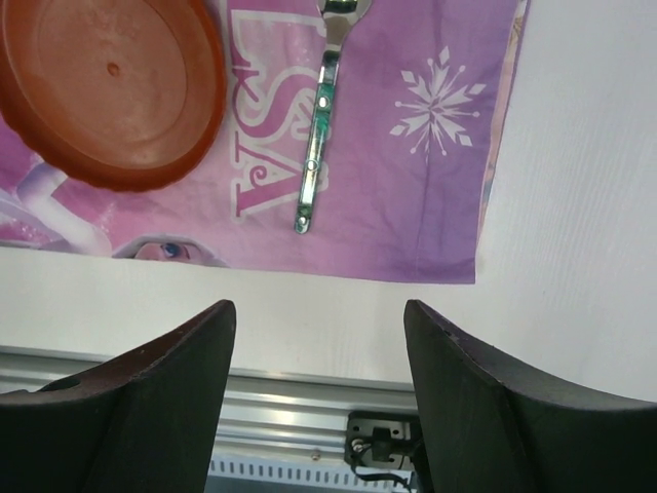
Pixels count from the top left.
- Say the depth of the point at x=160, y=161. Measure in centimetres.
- 31.0 cm
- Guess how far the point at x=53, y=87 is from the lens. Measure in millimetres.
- 293 mm
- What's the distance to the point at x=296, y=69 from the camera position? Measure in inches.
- 11.0 in
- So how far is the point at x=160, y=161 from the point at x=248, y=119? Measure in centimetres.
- 7.8 cm
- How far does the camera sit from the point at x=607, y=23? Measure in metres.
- 0.261 m
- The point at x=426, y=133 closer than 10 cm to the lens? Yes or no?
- no
